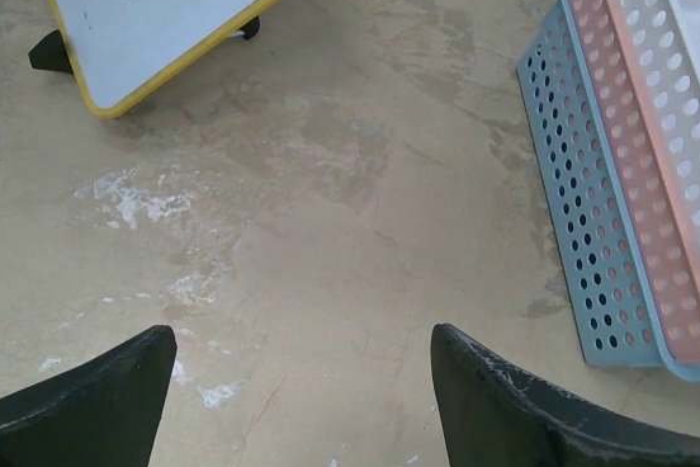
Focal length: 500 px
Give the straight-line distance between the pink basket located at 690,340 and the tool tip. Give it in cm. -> approx 25.5 cm
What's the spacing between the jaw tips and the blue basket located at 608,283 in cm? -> I'd put it at 27.8 cm.
